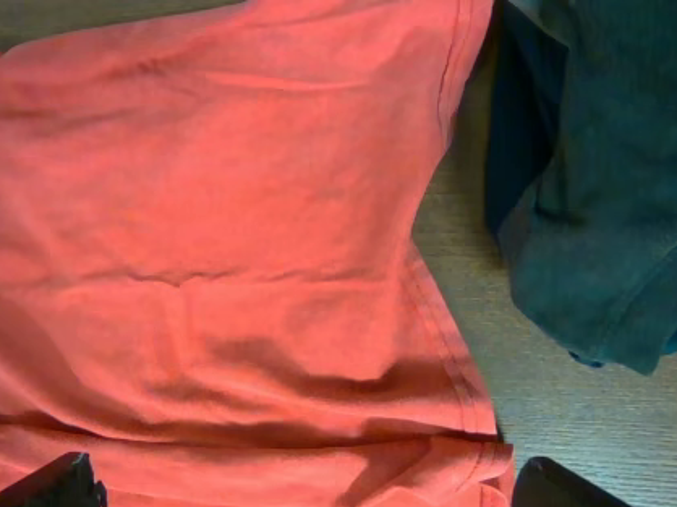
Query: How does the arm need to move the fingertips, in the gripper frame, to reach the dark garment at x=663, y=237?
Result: Roughly 13.5 cm right, 0.7 cm up and 11.7 cm forward.
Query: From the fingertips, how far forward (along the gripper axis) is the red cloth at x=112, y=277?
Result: Roughly 19.9 cm ahead of the tips.
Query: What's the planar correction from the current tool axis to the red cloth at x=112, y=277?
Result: To center the red cloth at x=112, y=277 on the tool axis, the gripper moves 11.0 cm left and 4.5 cm down.
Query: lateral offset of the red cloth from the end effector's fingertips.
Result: Probably 11.0 cm left.
